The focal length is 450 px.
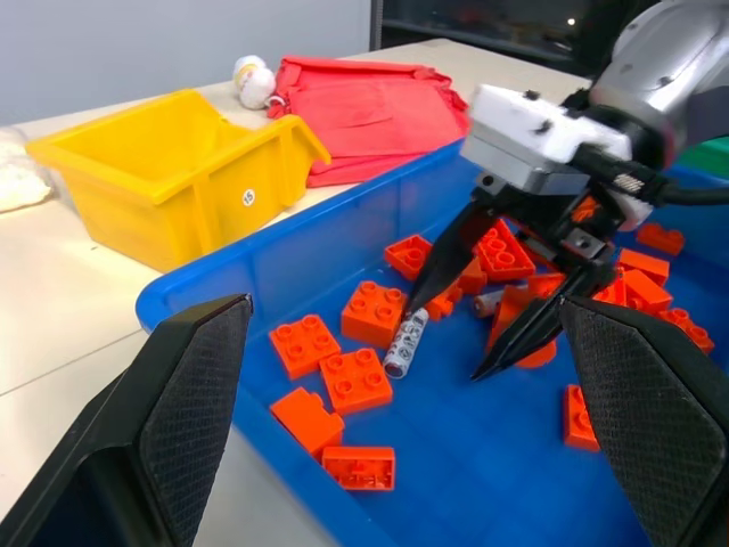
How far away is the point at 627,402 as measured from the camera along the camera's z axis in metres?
0.076

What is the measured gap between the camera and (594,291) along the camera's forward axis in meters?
0.216

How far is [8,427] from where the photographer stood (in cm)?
21.4

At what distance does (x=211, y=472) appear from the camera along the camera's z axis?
75 millimetres

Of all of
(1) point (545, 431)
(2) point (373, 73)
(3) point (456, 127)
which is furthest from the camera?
(2) point (373, 73)

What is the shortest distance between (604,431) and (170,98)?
0.381 metres

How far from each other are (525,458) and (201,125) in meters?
0.357

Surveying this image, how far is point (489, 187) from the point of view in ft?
0.748

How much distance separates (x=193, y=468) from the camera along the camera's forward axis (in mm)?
68

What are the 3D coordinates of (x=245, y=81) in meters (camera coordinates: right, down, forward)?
(-0.137, -0.227, 0.519)

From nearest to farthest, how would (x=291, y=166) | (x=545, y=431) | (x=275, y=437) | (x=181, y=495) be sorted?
(x=181, y=495) → (x=275, y=437) → (x=545, y=431) → (x=291, y=166)

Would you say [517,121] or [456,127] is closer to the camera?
[517,121]

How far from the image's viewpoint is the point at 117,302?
28.3cm

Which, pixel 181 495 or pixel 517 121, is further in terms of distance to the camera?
pixel 517 121

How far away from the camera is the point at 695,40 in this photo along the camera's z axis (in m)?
0.181

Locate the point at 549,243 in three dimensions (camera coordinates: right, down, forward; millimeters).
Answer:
(91, -16, 219)

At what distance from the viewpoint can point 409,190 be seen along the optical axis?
30.6 cm

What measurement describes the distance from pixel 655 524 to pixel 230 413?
0.243 feet

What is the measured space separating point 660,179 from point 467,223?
0.105 metres

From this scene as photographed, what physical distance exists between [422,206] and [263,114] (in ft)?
0.975

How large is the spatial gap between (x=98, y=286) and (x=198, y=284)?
127mm

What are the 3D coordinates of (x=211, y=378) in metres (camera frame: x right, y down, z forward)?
(-0.026, 0.018, 0.077)
